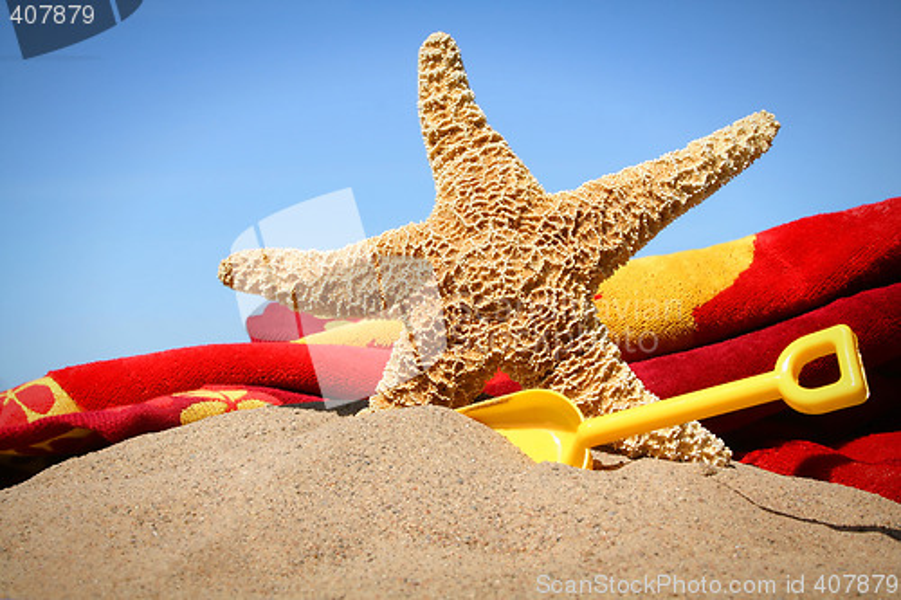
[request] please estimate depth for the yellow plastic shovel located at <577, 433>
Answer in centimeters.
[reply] around 26.6 cm
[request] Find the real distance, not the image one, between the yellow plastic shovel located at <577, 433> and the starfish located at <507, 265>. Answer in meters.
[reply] around 0.063 m
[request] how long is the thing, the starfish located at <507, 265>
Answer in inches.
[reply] around 7.8 in
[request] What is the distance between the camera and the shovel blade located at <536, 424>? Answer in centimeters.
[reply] around 28.4 cm
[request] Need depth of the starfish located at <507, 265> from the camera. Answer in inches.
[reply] around 11.4 in
